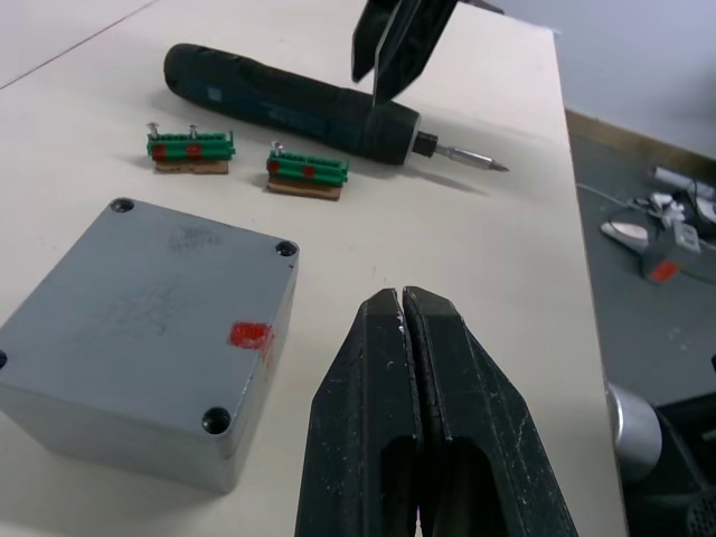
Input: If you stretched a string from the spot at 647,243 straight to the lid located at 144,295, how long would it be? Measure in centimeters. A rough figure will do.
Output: 152 cm
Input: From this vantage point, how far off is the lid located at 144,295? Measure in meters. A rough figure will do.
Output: 0.14 m
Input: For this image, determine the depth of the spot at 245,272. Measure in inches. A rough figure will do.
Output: 6 in
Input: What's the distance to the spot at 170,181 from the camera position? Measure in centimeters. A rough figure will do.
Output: 25 cm
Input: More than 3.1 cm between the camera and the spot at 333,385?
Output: yes
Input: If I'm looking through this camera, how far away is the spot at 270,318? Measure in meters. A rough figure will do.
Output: 0.14 m
